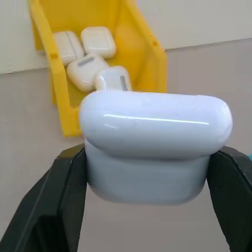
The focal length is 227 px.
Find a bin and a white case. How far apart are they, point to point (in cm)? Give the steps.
Bin: pixel (56, 86), depth ≈ 21.1 cm
White case: pixel (155, 144), depth ≈ 7.2 cm
Difference in the image plane ≈ 8.9 cm
Depth difference = 21.1 − 7.2 = 13.9 cm
Distance = √(difference in the image plane² + depth difference²) = √(8.9² + 13.9²) = 16.5 cm
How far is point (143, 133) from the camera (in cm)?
7.1
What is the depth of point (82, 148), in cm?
9.1
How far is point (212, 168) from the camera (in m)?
0.089
